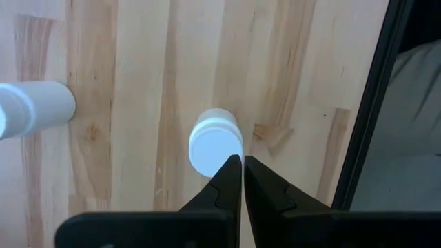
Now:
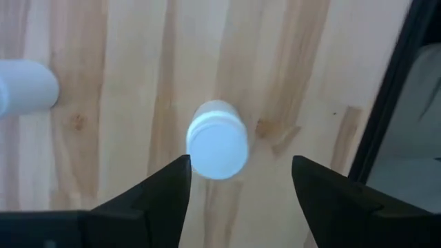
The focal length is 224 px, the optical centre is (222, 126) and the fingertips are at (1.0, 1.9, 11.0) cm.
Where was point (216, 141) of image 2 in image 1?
[214, 144]
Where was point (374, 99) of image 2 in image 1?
[360, 101]
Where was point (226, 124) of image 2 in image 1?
[222, 129]
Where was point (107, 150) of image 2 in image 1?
[119, 157]
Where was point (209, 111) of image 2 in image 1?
[208, 118]
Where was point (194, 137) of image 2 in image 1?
[194, 142]
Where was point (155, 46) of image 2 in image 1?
[159, 62]
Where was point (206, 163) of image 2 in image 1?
[206, 164]
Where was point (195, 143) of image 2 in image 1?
[195, 147]
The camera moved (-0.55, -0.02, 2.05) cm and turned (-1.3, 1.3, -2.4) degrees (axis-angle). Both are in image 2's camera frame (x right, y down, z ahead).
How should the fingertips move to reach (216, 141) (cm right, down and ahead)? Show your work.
Same point in image 1: (214, 144)
Lens distortion: small
Corrected for the turn = (214, 144) rotated by (1.3, -1.3, 2.4) degrees = (208, 138)
Parallax in x = 208 − 216 = -8 px, too small to triangulate
Estimated depth ≈ 13.0 cm
Right of the camera = (x − centre x) × depth ÷ focal length = (216 − 222) × 13.0 ÷ 224 = -0.3 cm
Down from the camera = (y − centre y) × depth ÷ focal length = (141 − 126) × 13.0 ÷ 224 = 0.9 cm
Offset = (right, down, depth) − fingertips = (-0.3, 0.9, 13.0) − (1.0, 1.9, 11.0) = (-1.3, -1.0, 2.0) cm
Between the fingers? no
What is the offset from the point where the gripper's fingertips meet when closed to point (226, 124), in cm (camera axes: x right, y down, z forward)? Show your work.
Same point in image 1: (222, 129)
Lens distortion: small
Corrected for the turn = (222, 129) rotated by (1.3, -1.3, 2.4) degrees = (217, 124)
Parallax in x = 217 − 226 = -9 px, too small to triangulate
Estimated depth ≈ 12.9 cm
Right of the camera = (x − centre x) × depth ÷ focal length = (226 − 222) × 12.9 ÷ 224 = 0.2 cm
Down from the camera = (y − centre y) × depth ÷ focal length = (124 − 126) × 12.9 ÷ 224 = -0.1 cm
Offset = (right, down, depth) − fingertips = (0.2, -0.1, 12.9) − (1.0, 1.9, 11.0) = (-0.8, -2.0, 1.9) cm
Between the fingers? no
